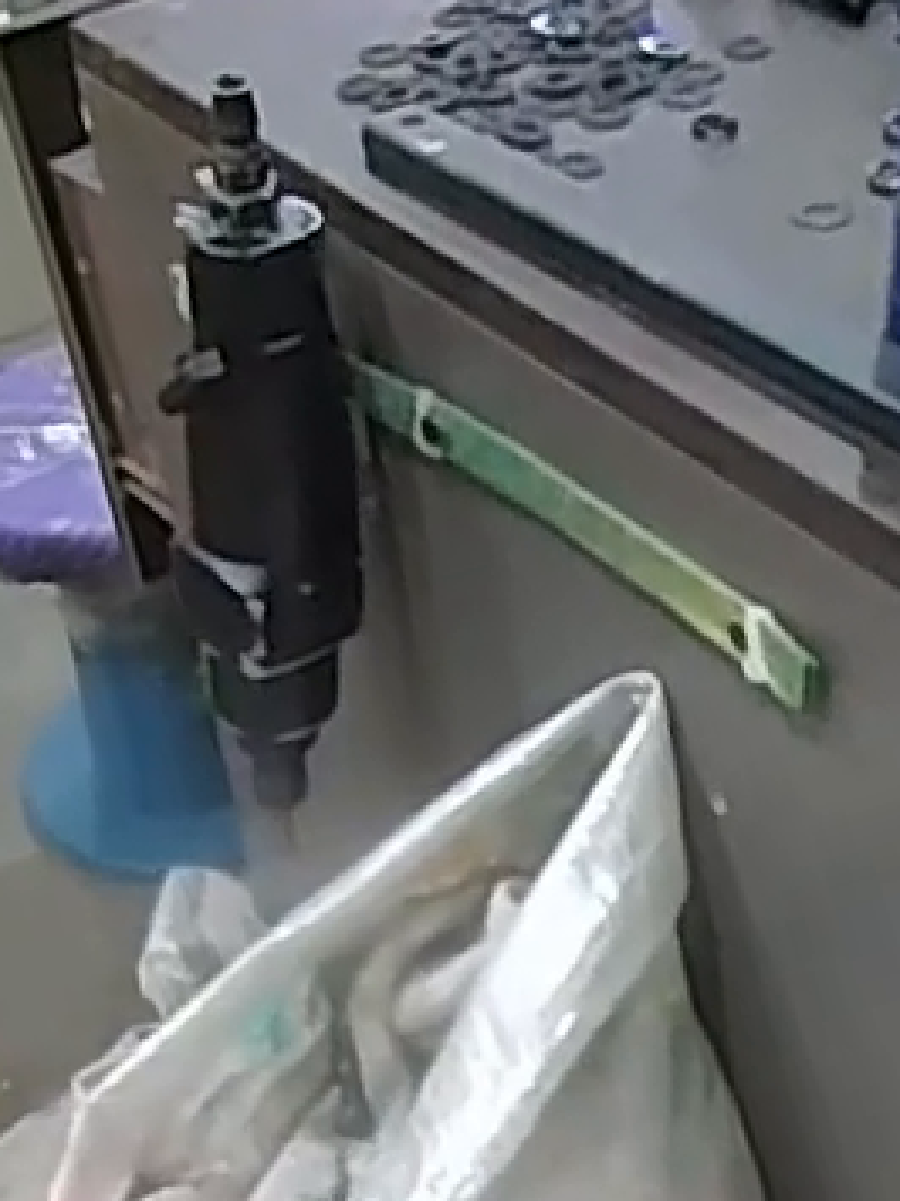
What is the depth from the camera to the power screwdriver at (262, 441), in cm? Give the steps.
Edges: (227, 73), (287, 814)
True size parallel to the image plane ≈ 22.4 cm
Size in pixels = sqrt((287 - 227)^2 + (814 - 73)^2) = 743 px
Focal length ≈ 1890 px
Distance = focal length * true size / size in pixels = 1890 * 22.4 / 743 = 57.0 cm
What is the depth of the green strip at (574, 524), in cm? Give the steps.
Edges: (351, 364), (822, 690)
True size parallel to the image plane ≈ 15.2 cm
Size in pixels = sqrt((822 - 351)^2 + (690 - 364)^2) = 573 px
Distance = focal length * true size / size in pixels = 1890 * 15.2 / 573 = 50.1 cm
